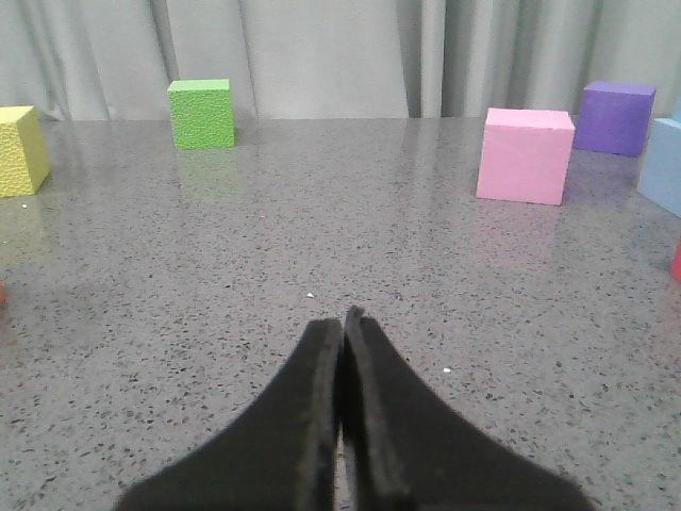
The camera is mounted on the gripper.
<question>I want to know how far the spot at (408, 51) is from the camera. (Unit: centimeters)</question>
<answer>66.6 centimeters</answer>
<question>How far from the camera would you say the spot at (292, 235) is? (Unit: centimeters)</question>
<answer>35.7 centimeters</answer>
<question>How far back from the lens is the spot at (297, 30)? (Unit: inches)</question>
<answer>25.4 inches</answer>
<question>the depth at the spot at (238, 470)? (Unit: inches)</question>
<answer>2.5 inches</answer>
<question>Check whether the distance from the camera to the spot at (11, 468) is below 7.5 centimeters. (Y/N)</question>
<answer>N</answer>
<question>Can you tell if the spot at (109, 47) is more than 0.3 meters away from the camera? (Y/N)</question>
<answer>Y</answer>
